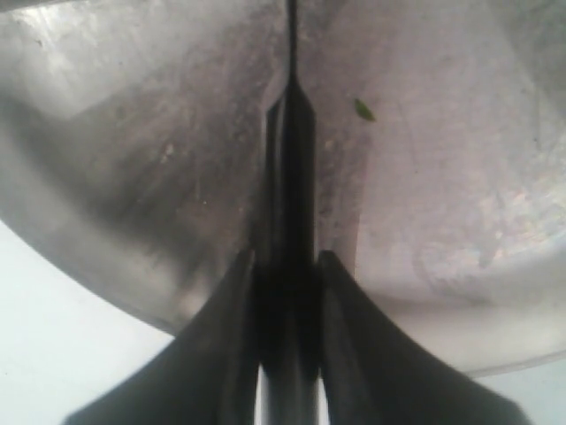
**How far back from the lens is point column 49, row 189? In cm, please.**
12.0 cm

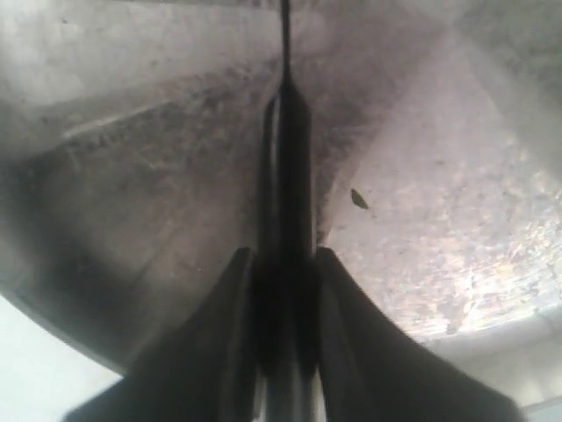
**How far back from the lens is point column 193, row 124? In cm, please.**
10.1 cm

